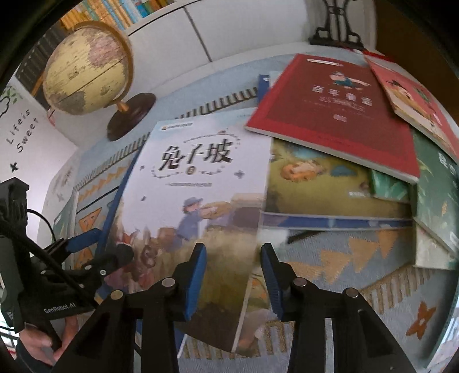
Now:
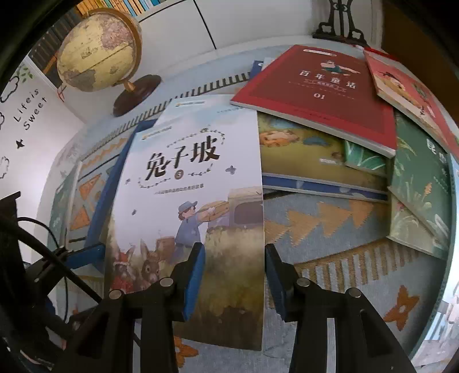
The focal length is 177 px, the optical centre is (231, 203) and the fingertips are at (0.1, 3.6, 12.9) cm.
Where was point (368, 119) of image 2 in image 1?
[389, 143]
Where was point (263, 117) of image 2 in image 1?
[283, 146]
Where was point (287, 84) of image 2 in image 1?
[303, 104]
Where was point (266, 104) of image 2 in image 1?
[287, 130]
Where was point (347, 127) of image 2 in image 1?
[372, 155]
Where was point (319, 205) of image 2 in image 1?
[349, 240]
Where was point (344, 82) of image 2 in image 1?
[359, 98]
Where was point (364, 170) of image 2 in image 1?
[390, 199]
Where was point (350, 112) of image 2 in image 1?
[372, 136]
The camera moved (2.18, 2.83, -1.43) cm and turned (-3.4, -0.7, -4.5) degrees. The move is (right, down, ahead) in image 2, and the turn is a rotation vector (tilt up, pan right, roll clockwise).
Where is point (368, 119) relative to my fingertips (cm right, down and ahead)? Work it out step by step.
In image 1: (389, 143)
Lens distortion: too large to triangulate
Depth by eye ≈ 11.3 cm
Right of the camera ≈ 12.6 cm
Down from the camera ≈ -7.8 cm
Offset = (right, down, depth) - fingertips = (12.6, -7.8, 11.3) - (0.1, 3.6, 12.9) = (12.5, -11.4, -1.6) cm
Is that point where the fingertips would close? no
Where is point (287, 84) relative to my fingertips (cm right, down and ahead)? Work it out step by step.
In image 1: (303, 104)
Lens distortion: too large to triangulate
Depth by eye ≈ 15.9 cm
Right of the camera ≈ 6.3 cm
Down from the camera ≈ -13.4 cm
Offset = (right, down, depth) - fingertips = (6.3, -13.4, 15.9) - (0.1, 3.6, 12.9) = (6.2, -17.0, 3.0) cm
Is that point where the fingertips would close? no
